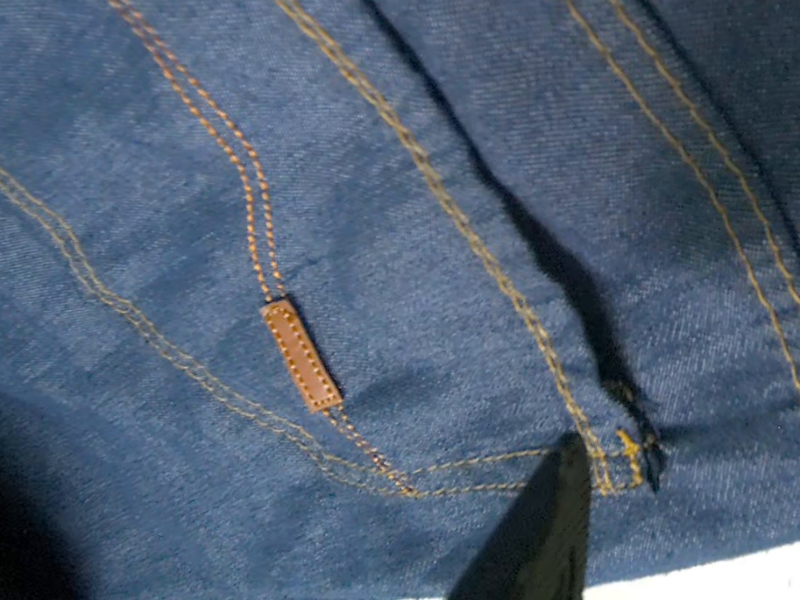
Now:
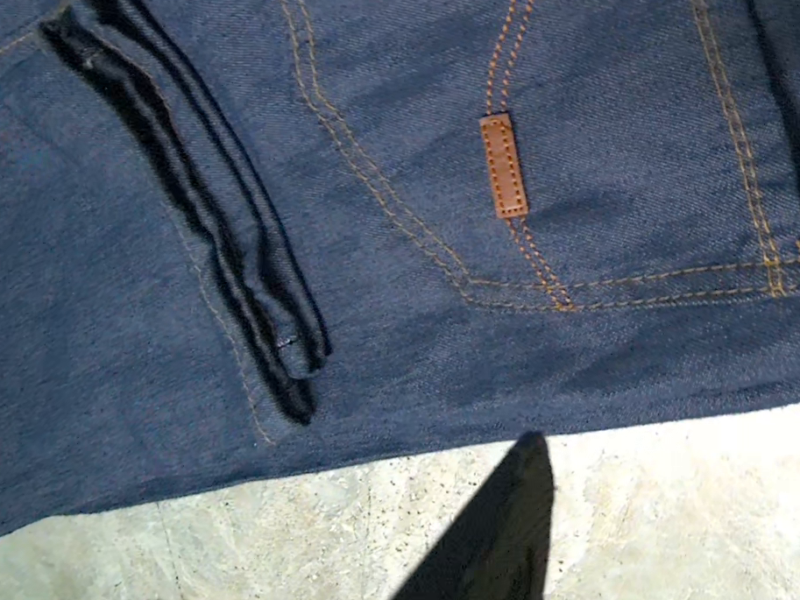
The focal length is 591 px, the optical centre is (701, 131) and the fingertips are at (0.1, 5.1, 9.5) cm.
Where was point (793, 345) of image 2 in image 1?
[635, 548]
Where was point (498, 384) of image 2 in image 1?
[367, 569]
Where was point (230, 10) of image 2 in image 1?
out of view
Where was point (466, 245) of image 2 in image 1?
[305, 426]
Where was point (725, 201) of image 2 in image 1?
[538, 377]
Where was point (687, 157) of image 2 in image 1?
[487, 330]
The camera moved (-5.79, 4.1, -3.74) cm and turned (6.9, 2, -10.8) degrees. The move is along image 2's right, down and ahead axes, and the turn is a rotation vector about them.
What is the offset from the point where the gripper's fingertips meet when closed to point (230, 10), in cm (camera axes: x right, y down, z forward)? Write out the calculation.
Match in image 1: out of view, so can't triangulate
Depth ≈ 19.6 cm
Right of the camera ≈ -15.7 cm
Down from the camera ≈ -3.7 cm
Offset = (right, down, depth) − fingertips = (-15.7, -3.7, 19.6) − (0.1, 5.1, 9.5) = (-15.8, -8.8, 10.1) cm
Between the fingers? no
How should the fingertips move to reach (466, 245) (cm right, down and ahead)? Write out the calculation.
Match in image 1: (305, 426)
Lens distortion: small
Without the rotation = (305, 426) rotated by (-6.9, -2, 10.8) degrees = (187, 438)
Disparity in x = 187 − 466 = -279 px
Pixels from centre = 187 − 701 = -514 px
Depth = (focal length × move right − pixels from centre × move ahead) ÷ disparity = (591 × (-5.79) − (-514) × (-3.74)) ÷ (-279) = (-3421.89 − 1922.36) ÷ (-279) = -5344.25 ÷ (-279) = 19.2 cm
Right of the camera ≈ -7.6 cm
Down from the camera ≈ 3.4 cm
Offset = (right, down, depth) − fingertips = (-7.6, 3.4, 19.2) − (0.1, 5.1, 9.5) = (-7.7, -1.7, 9.7) cm
Between the fingers? no
